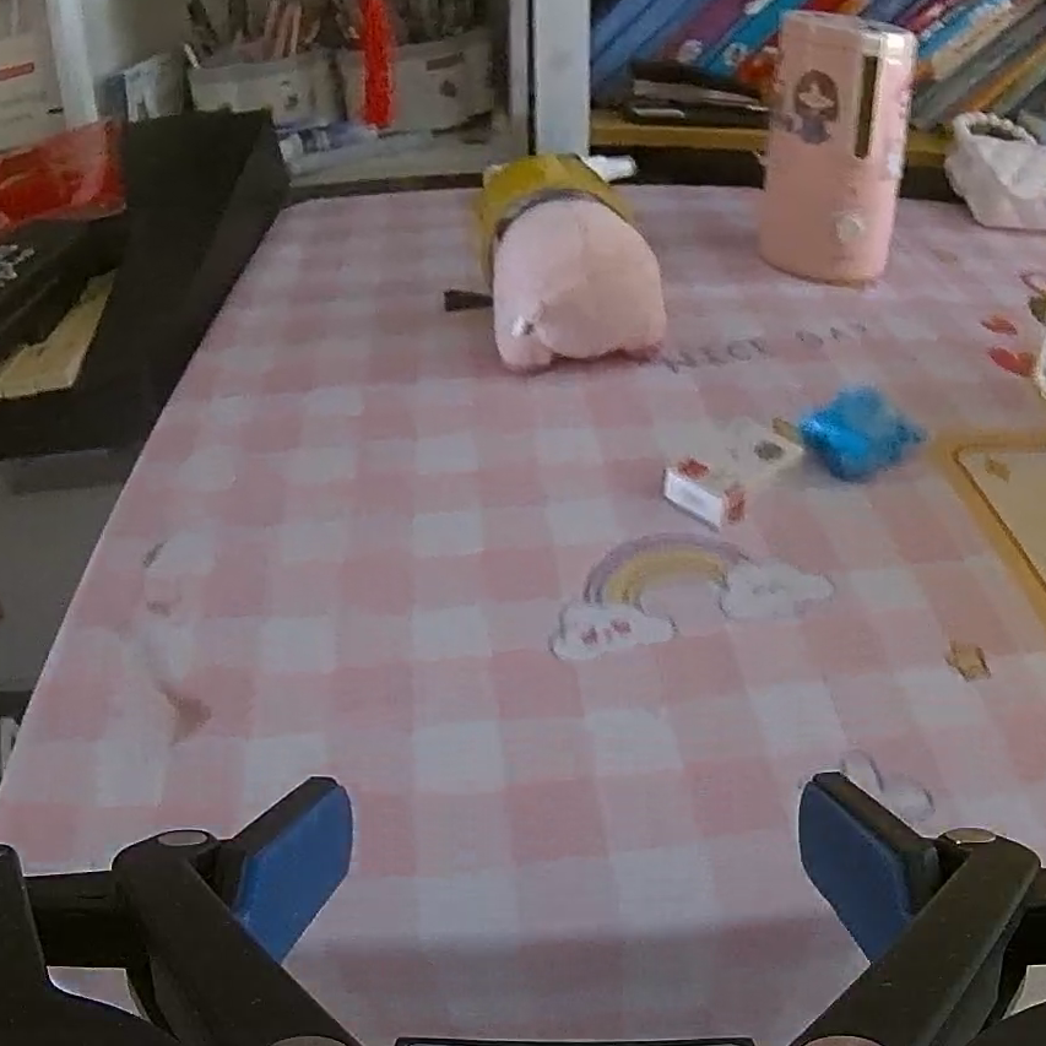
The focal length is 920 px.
Q1. What's the pink plush's width? I need it in centimeters.
A1. around 7.9 cm

Q2. Give me the range from the camera to the pink cylinder. I need it in centimeters.
A2. around 47.0 cm

Q3. Camera distance of the pink plush? I need it in centimeters.
A3. around 39.8 cm

